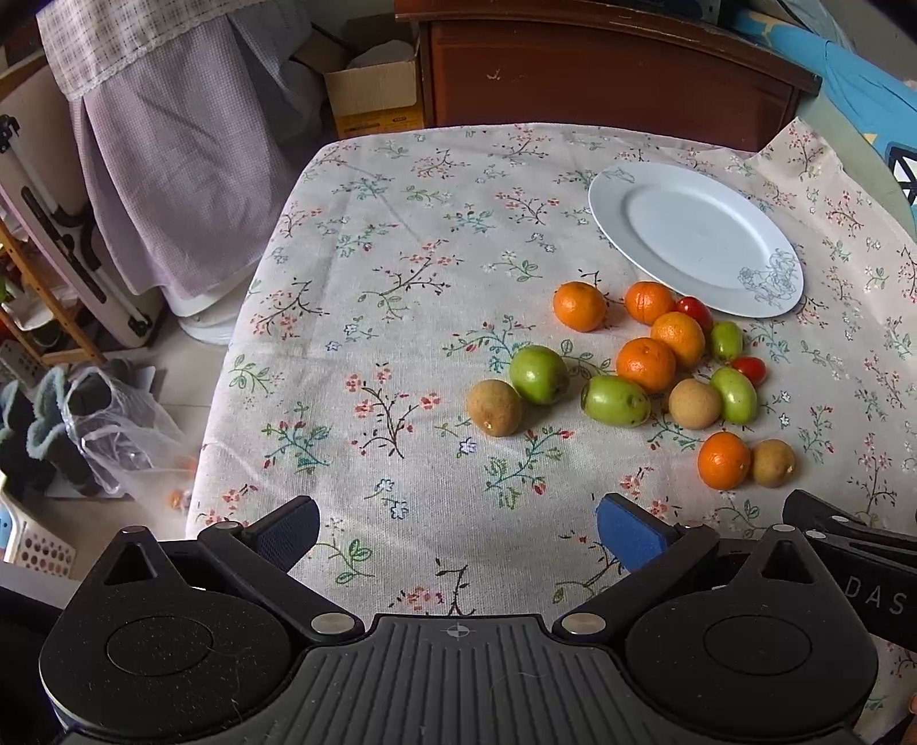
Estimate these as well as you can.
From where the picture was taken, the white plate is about 12.4 inches away.
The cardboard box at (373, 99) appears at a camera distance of 18.6 inches.
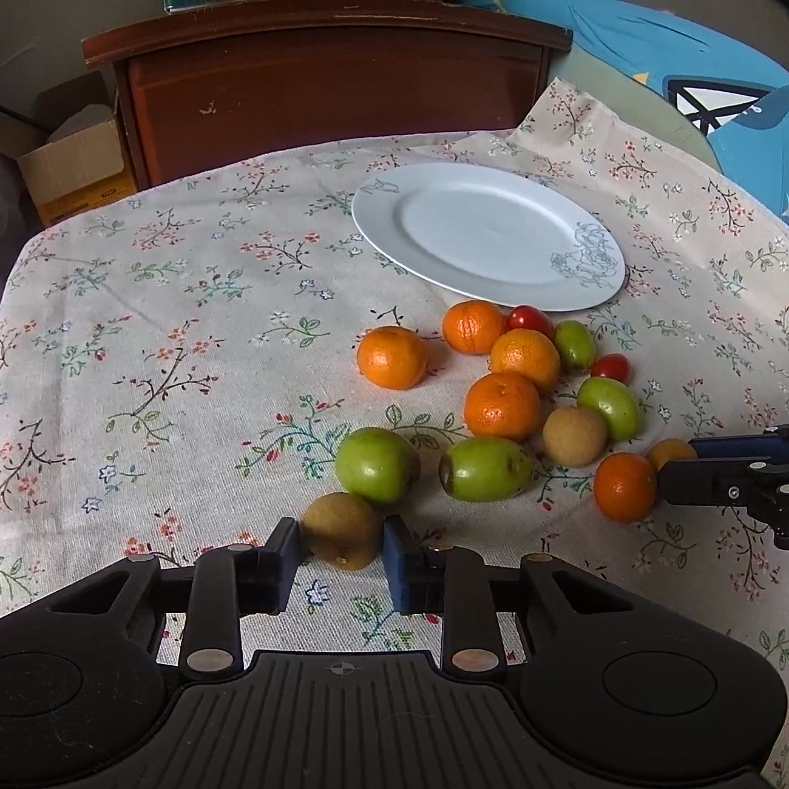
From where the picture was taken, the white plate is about 11.8 inches away.
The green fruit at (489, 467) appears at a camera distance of 6.4 inches.
